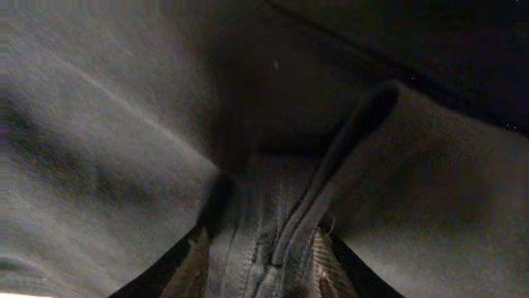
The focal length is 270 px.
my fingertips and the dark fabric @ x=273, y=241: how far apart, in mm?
5 millimetres
